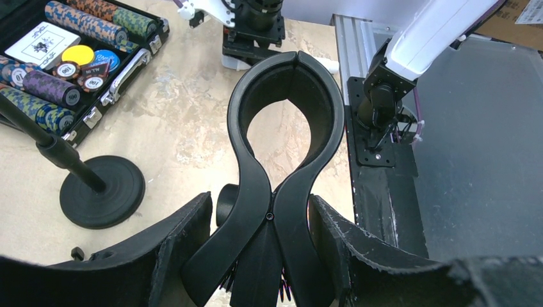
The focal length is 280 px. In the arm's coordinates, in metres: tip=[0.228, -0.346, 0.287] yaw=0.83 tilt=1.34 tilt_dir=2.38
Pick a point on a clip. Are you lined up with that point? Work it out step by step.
Clip: pixel (291, 73)
Where the gripper would land if lowered straight down: (244, 265)
Gap right in the picture ≈ 0.008 m
Gap up in the picture ≈ 0.044 m
Picture right, in the arm's axes = (cos(yaw), sin(yaw)) = (cos(0.83), sin(0.83)) = (0.675, 0.738)
Picture up, in the arm's axes = (-sin(yaw), cos(yaw)) = (-0.738, 0.675)
Move = gap right * picture right + gap up * picture up = 0.008 * (0.675, 0.738) + 0.044 * (-0.738, 0.675) = (-0.027, 0.036) m
Target = tip + move = (0.228, -0.346) + (-0.027, 0.036) = (0.201, -0.310) m
Distance to move = sqrt((-0.027)^2 + 0.036^2) = 0.045 m
Lined up (within 0.02 m)? 0.045 >= 0.02, so no
